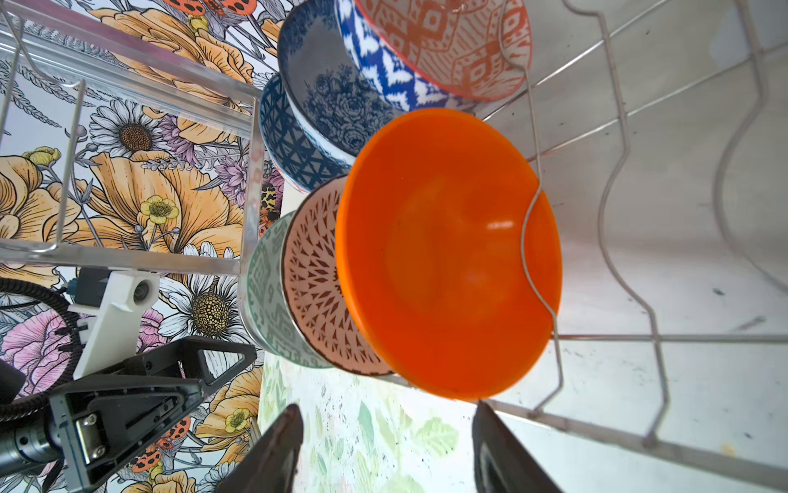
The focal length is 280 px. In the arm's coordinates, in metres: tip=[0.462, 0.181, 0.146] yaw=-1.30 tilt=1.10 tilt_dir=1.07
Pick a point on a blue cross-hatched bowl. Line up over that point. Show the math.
Blue cross-hatched bowl: pixel (305, 167)
Where the gripper would land: (556, 374)
Offset right in the picture: about -0.107 m
Offset up in the picture: about 0.138 m
Picture right, in the arm's axes = (cos(yaw), sin(yaw)) = (cos(-1.30), sin(-1.30)) = (0.267, -0.964)
Picture up, in the arm's axes = (-sin(yaw), cos(yaw)) = (0.964, 0.267)
Move = offset right * picture right + offset up * picture up = -0.107 * (0.267, -0.964) + 0.138 * (0.964, 0.267) = (0.104, 0.140) m
New position = tip + move = (0.462, 0.181) + (0.104, 0.140) = (0.566, 0.321) m
Distance to move = sqrt(0.104^2 + 0.140^2) = 0.174 m
Already lined up (within 0.02 m)? 0.174 >= 0.02, so no
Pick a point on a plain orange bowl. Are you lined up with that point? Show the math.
Plain orange bowl: pixel (411, 213)
Where the gripper would land: (556, 374)
Offset right in the picture: about -0.014 m
Offset up in the picture: about 0.080 m
Picture right, in the arm's axes = (cos(yaw), sin(yaw)) = (cos(-1.30), sin(-1.30)) = (0.267, -0.964)
Picture up, in the arm's axes = (-sin(yaw), cos(yaw)) = (0.964, 0.267)
Move = offset right * picture right + offset up * picture up = -0.014 * (0.267, -0.964) + 0.080 * (0.964, 0.267) = (0.073, 0.035) m
New position = tip + move = (0.462, 0.181) + (0.073, 0.035) = (0.535, 0.216) m
Distance to move = sqrt(0.073^2 + 0.035^2) = 0.081 m
Lined up (within 0.02 m)? 0.081 >= 0.02, so no
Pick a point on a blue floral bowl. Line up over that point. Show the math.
Blue floral bowl: pixel (340, 111)
Where the gripper would land: (556, 374)
Offset right in the picture: about -0.096 m
Offset up in the picture: about 0.185 m
Picture right, in the arm's axes = (cos(yaw), sin(yaw)) = (cos(-1.30), sin(-1.30)) = (0.267, -0.964)
Picture up, in the arm's axes = (-sin(yaw), cos(yaw)) = (0.964, 0.267)
Move = offset right * picture right + offset up * picture up = -0.096 * (0.267, -0.964) + 0.185 * (0.964, 0.267) = (0.153, 0.142) m
New position = tip + move = (0.462, 0.181) + (0.153, 0.142) = (0.615, 0.323) m
Distance to move = sqrt(0.153^2 + 0.142^2) = 0.209 m
Already lined up (within 0.02 m)? 0.209 >= 0.02, so no
